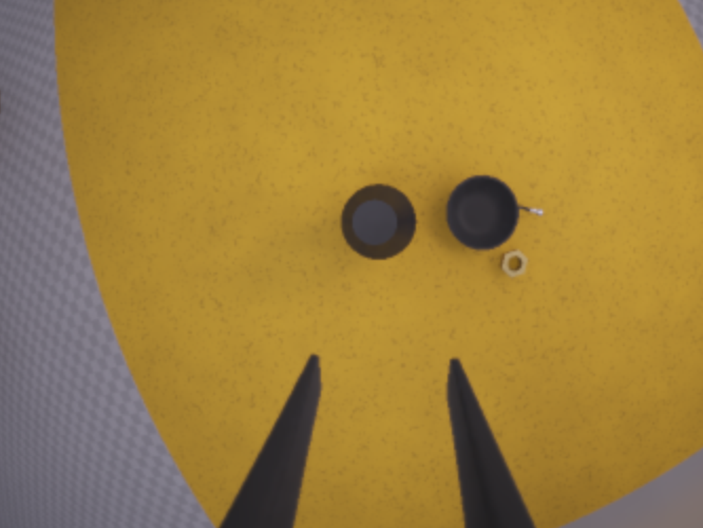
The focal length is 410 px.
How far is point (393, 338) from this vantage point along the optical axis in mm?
440

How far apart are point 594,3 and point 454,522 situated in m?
0.694

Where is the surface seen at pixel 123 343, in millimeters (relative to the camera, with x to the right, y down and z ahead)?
(-305, 113, 486)

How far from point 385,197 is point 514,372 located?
271mm

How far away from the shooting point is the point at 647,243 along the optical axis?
39.3cm

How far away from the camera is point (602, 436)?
0.425 meters

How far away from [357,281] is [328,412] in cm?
16.1

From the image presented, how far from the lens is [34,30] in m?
1.134

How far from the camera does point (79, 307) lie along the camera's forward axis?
120.5cm

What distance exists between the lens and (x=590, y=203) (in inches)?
15.66

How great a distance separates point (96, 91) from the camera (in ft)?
1.493

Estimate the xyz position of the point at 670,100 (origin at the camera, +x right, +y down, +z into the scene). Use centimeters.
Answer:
(39.8, -19.3, 36.8)

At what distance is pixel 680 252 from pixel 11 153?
198.6cm

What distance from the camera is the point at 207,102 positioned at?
0.437 m

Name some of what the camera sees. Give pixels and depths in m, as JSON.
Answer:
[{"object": "bottle", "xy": [378, 222], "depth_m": 0.270}, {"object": "nut", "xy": [520, 267], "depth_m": 0.405}, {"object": "bowl", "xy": [482, 212], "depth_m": 0.410}]
